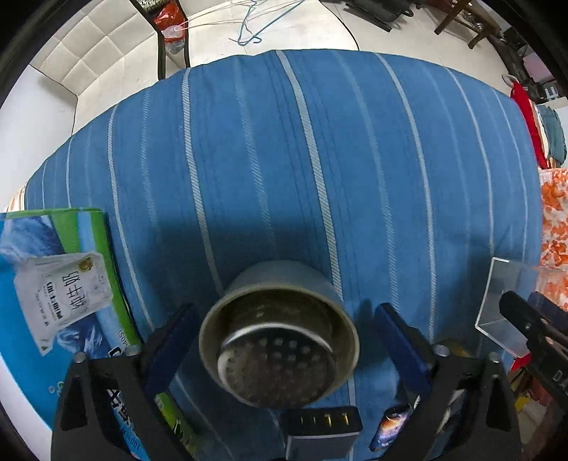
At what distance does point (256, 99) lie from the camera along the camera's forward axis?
0.327 ft

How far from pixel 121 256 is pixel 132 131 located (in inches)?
3.29

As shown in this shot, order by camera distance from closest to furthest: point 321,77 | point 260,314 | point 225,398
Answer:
point 260,314 → point 321,77 → point 225,398

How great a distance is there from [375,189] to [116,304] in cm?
17.8

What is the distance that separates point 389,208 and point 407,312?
0.213ft

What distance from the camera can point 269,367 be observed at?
0.07 m

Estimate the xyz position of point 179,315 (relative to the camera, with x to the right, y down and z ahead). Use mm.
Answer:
(-52, 37, 93)

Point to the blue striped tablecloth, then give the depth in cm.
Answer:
(284, 160), 10.4 cm

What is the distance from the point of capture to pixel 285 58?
9.5 centimetres

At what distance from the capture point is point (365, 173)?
104 mm

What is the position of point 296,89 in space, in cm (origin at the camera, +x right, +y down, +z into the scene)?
(0.6, -8.3, 9.8)

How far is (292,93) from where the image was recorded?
9.9 cm

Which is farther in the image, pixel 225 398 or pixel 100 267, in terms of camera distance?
pixel 225 398

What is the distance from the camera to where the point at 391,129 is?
9.9cm

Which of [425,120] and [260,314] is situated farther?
[425,120]

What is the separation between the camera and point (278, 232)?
0.359ft

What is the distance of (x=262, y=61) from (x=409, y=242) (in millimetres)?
136

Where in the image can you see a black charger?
(320, 429)

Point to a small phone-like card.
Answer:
(391,422)

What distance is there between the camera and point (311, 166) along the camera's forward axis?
10.4 cm
